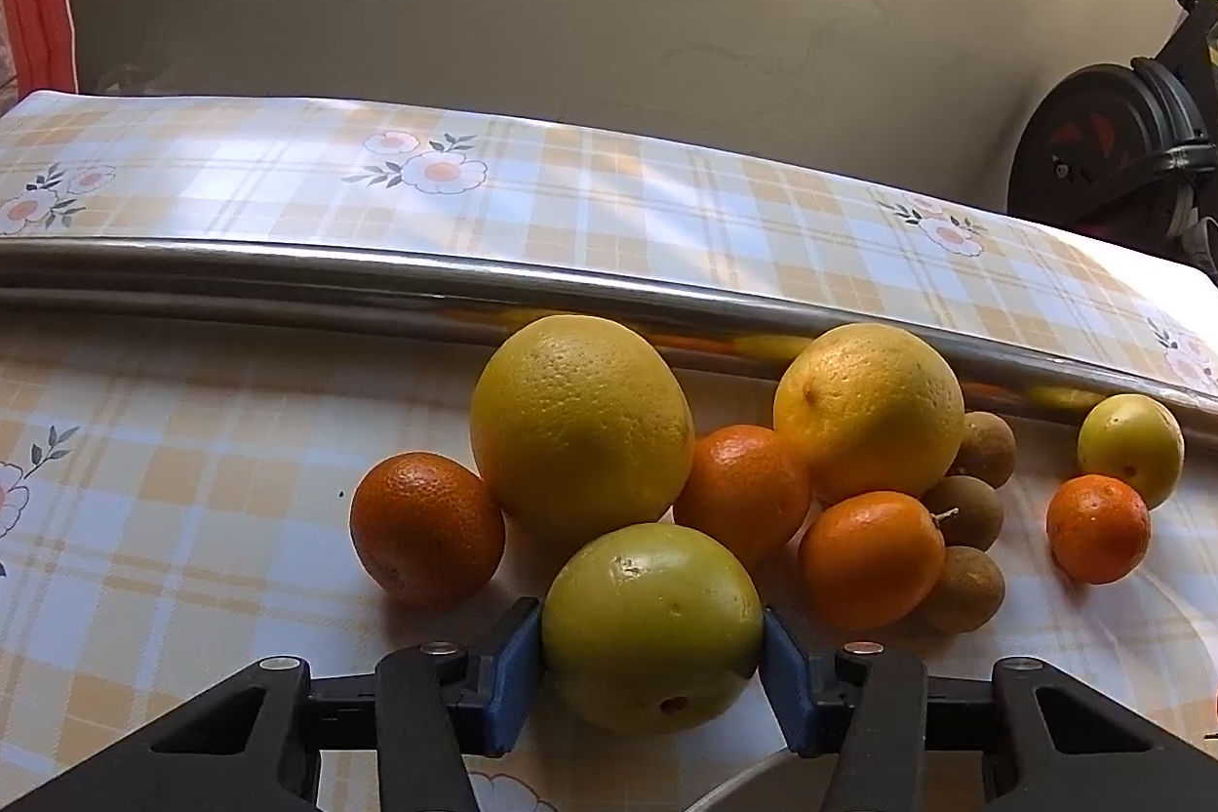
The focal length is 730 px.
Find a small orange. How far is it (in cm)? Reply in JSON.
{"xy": [426, 525], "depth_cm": 15.6}
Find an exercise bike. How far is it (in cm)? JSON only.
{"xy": [1125, 155], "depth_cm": 94.0}
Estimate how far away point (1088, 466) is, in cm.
24.3
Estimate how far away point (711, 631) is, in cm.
12.7
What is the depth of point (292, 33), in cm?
109.3
